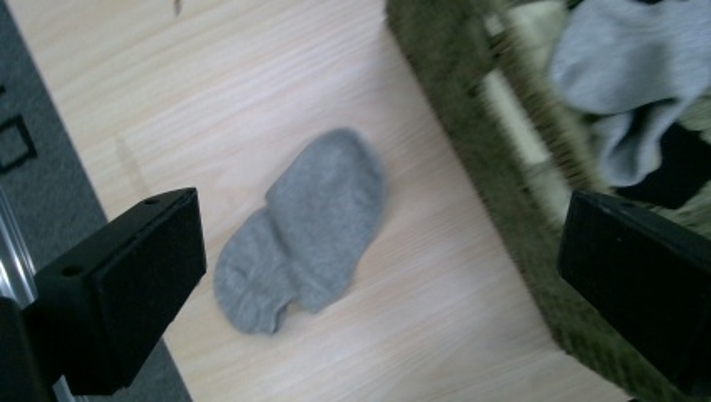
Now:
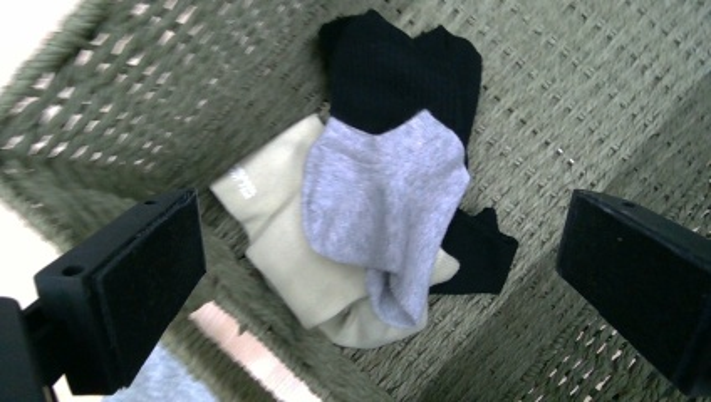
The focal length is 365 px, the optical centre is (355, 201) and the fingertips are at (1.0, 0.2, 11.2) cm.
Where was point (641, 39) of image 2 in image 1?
out of view
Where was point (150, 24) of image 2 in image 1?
out of view
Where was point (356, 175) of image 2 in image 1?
[616, 39]
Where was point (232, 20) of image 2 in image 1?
out of view
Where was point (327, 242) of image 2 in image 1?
[572, 87]
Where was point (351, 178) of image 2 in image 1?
[608, 42]
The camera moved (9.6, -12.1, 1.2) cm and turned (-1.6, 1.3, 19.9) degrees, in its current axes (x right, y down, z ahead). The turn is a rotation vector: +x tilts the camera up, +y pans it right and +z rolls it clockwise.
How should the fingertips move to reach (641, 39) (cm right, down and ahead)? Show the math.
Match in image 1: out of view, so can't triangulate
Depth ≈ 22.7 cm
Right of the camera ≈ 18.0 cm
Down from the camera ≈ -10.2 cm
From the fingertips = (right, down, depth) - fingertips = (18.0, -10.2, 22.7) - (1.0, 0.2, 11.2) = (17.0, -10.4, 11.5) cm
Between the fingers? no
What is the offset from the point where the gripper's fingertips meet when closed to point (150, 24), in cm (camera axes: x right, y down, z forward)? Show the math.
Match in image 1: out of view, so can't triangulate
Depth ≈ 14.2 cm
Right of the camera ≈ -8.1 cm
Down from the camera ≈ -7.0 cm
From the fingertips = (right, down, depth) - fingertips = (-8.1, -7.0, 14.2) - (1.0, 0.2, 11.2) = (-9.1, -7.2, 3.0) cm
Between the fingers? no
